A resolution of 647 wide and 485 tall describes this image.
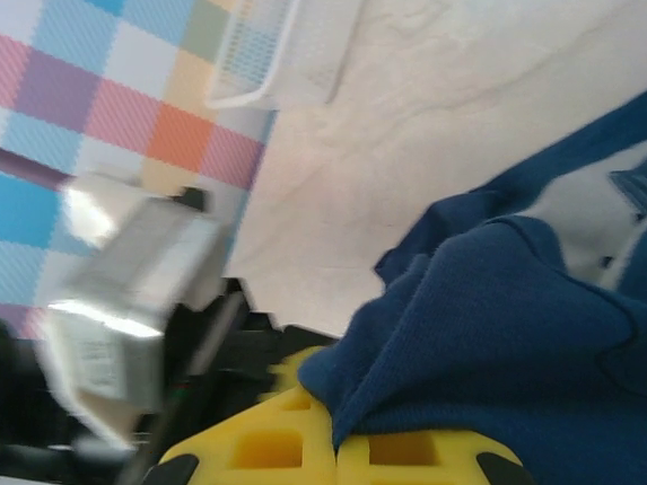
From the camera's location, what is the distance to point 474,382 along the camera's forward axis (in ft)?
0.265

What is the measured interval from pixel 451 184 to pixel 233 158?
463mm

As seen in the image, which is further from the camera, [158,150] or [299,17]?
[158,150]

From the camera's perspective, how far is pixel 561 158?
29.1 centimetres

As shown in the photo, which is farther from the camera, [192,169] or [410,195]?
[192,169]

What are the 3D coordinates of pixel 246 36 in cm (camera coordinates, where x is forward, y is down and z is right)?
(71.6, -33.5, -12.5)

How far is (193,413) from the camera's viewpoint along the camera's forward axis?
0.462 feet

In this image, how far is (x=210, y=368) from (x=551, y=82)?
324 mm

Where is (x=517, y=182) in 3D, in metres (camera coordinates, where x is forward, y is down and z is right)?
(0.312, -0.043, 0.138)

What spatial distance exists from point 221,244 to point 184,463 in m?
0.070

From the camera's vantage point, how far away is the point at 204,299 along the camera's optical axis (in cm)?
13.5

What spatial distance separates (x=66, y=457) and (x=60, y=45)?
24.21 inches

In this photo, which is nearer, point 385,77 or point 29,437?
point 29,437

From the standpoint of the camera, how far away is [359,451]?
6.4 centimetres

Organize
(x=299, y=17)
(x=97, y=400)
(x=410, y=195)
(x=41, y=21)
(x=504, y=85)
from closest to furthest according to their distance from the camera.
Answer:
1. (x=97, y=400)
2. (x=504, y=85)
3. (x=410, y=195)
4. (x=299, y=17)
5. (x=41, y=21)

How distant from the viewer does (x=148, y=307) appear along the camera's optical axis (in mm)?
97

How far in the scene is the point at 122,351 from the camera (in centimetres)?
10.3

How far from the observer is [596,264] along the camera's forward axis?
0.818 ft

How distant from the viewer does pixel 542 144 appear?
1.072ft

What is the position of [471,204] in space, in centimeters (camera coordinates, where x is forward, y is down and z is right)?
(31.8, -2.7, 10.7)

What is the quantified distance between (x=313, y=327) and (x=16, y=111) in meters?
0.486

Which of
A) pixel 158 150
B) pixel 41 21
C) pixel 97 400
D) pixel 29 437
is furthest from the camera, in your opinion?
pixel 158 150

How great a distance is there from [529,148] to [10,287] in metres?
0.670
